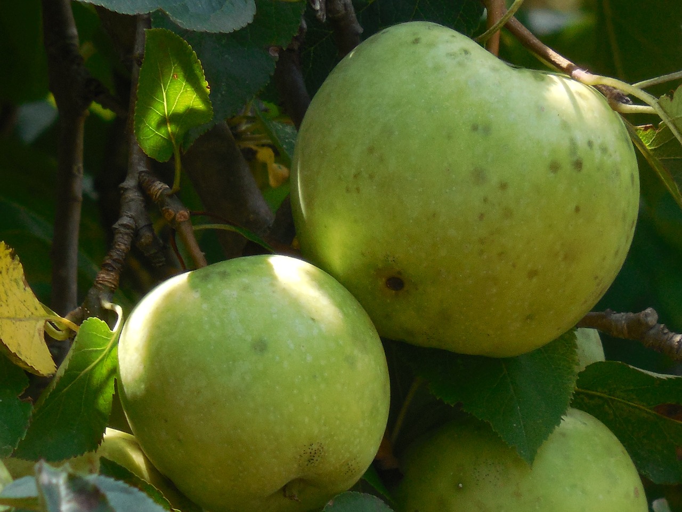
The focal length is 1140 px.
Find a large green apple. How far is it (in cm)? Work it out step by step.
Position in the image: (463, 191)
Edge pixels: (307, 109), (616, 273)
Size in pixels = √((616 − 307)² + (273 − 109)²) = 350 px
True size ≈ 8.2 cm
Distance from the camera = focal length × true size / size in pixels = 1140 × 8.2 / 350 = 26.7 cm
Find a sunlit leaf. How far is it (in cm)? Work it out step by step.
Position in the image: (170, 95)
Edge pixels: (164, 161), (172, 33)
Size in pixels = √((172 − 164)² + (161 − 33)²) = 128 px
True size ≈ 3.2 cm
Distance from the camera = focal length × true size / size in pixels = 1140 × 3.2 / 128 = 28.5 cm
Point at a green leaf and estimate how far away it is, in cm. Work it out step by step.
Position in the image: (505, 388)
Edge pixels: (404, 359), (569, 400)
Size in pixels = √((569 − 404)² + (400 − 359)²) = 170 px
True size ≈ 4.5 cm
Distance from the camera = focal length × true size / size in pixels = 1140 × 4.5 / 170 = 30.2 cm
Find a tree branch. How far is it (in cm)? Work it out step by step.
Position in the image: (226, 186)
Edge pixels: (204, 133), (245, 244)
Size in pixels = √((245 − 204)² + (244 − 133)²) = 118 px
True size ≈ 3.8 cm
Distance from the camera = focal length × true size / size in pixels = 1140 × 3.8 / 118 = 36.7 cm
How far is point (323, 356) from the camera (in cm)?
25.5
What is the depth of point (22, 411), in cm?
26.7
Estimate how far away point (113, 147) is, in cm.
49.3
